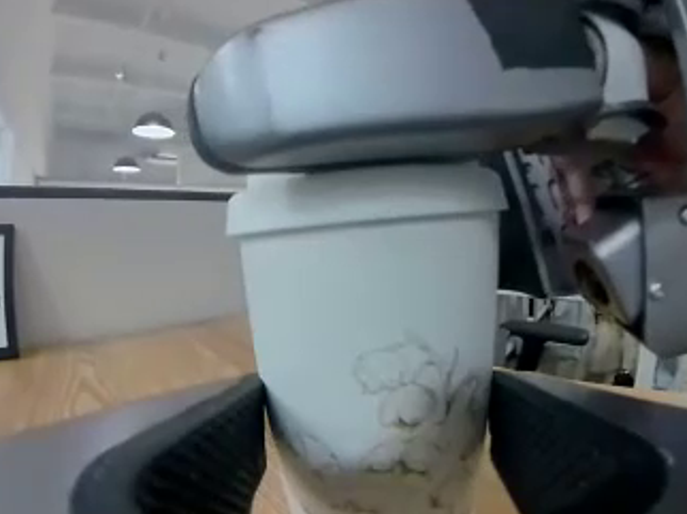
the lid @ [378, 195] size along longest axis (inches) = 2.4
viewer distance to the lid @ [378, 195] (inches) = 2.4
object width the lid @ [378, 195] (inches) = 0.4
